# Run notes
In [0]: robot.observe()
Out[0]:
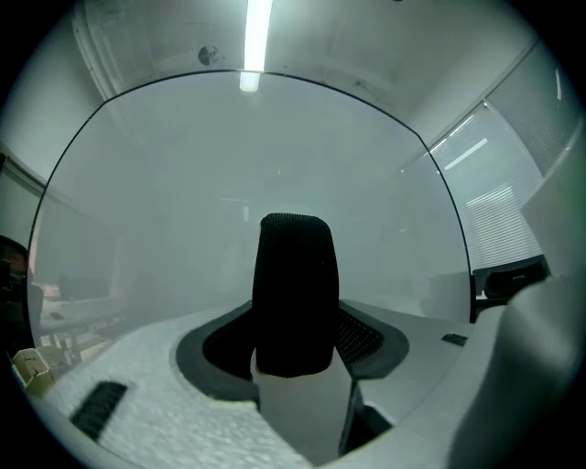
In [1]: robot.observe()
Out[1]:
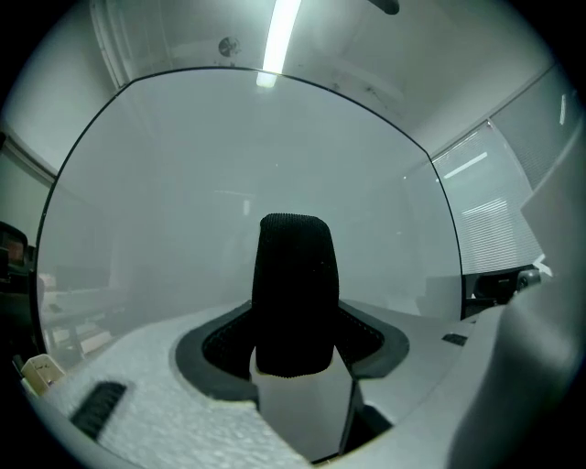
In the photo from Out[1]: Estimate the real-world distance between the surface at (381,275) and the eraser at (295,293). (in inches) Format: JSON {"result_in": 5.6}
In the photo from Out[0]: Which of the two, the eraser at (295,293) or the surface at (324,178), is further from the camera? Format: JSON {"result": "surface at (324,178)"}
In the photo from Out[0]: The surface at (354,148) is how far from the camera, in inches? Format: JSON {"result_in": 7.2}
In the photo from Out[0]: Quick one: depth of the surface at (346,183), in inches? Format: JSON {"result_in": 6.1}
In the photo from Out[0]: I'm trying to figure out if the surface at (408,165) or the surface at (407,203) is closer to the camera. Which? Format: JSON {"result": "surface at (407,203)"}
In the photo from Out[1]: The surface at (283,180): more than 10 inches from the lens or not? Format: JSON {"result": false}
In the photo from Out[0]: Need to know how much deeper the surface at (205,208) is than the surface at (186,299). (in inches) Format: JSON {"result_in": 0.8}
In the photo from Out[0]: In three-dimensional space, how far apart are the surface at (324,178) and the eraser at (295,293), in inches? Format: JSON {"result_in": 4.8}
